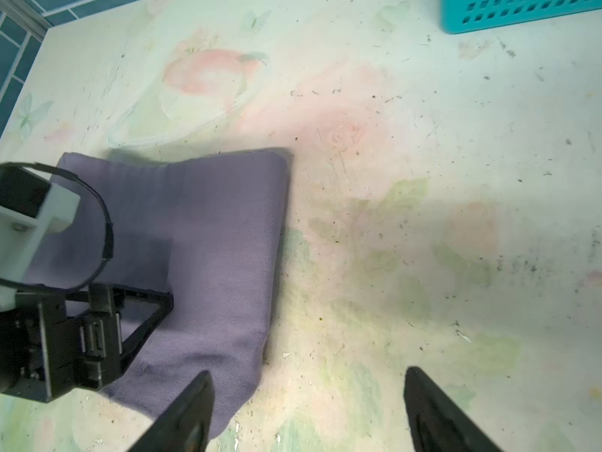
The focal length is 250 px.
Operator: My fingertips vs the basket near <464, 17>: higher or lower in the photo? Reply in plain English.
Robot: The fingertips are lower in the photo.
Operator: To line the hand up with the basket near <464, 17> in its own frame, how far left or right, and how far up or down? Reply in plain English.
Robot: It's 6.4 in to the right and 6.1 in up in the gripper's frame.
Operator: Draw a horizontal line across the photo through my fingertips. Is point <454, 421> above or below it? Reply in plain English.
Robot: In the photo, point <454, 421> is below the fingertips.
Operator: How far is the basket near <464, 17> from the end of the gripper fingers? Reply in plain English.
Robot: Around 13.4 in to the basket near <464, 17>.
